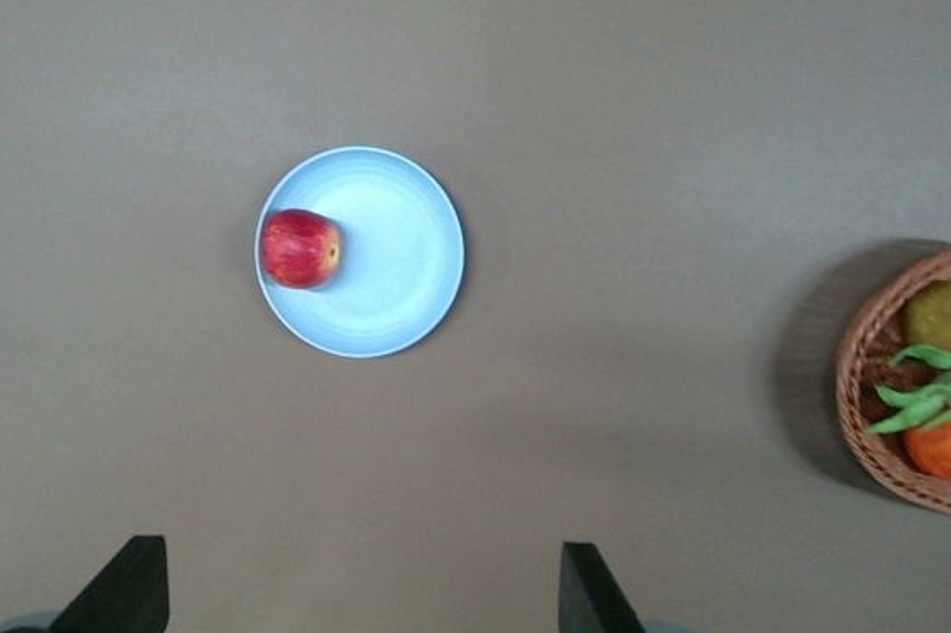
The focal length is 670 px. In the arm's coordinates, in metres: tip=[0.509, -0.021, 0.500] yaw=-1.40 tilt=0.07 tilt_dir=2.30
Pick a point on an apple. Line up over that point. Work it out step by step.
Apple: pixel (301, 248)
Spot straight below the gripper: (426, 329)
Gap right in the image ≈ -0.106 m
Gap up in the image ≈ 0.080 m
Image right, in the arm's axes = (cos(yaw), sin(yaw)) = (cos(-1.40), sin(-1.40)) = (0.170, -0.985)
Image up, in the arm's axes = (-sin(yaw), cos(yaw)) = (0.985, 0.170)
Move = gap right · image right + gap up · image up = -0.106 · (0.170, -0.985) + 0.080 · (0.985, 0.170) = (0.061, 0.118) m
Goal = tip + move = (0.509, -0.021) + (0.061, 0.118) = (0.570, 0.097) m
Length of the move = √(0.061² + 0.118²) = 0.133 m
Already lined up (within 0.02 m)? 0.133 ≥ 0.02, so no
